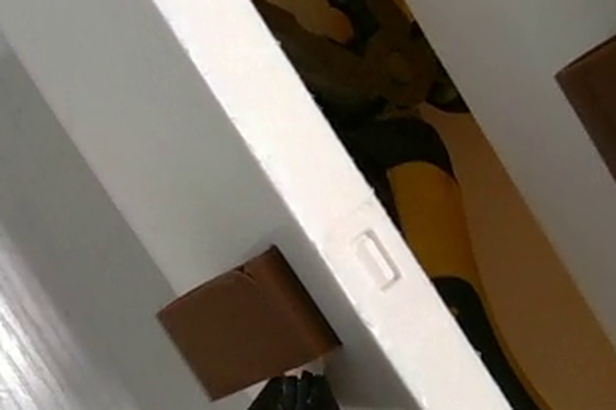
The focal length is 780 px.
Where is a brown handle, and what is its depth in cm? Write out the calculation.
Pixel: (242, 321)
Endpoints: (220, 276), (274, 378)
Apparent span = √((274 - 220)² + (378 - 276)²) = 115 px
True span ≈ 2.0 cm
Distance from the camera = focal length · true span / apparent span = 780 · 2.0 / 115 = 13.6 cm
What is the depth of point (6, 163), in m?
0.238
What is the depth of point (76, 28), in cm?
13.1
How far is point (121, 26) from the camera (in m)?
0.116
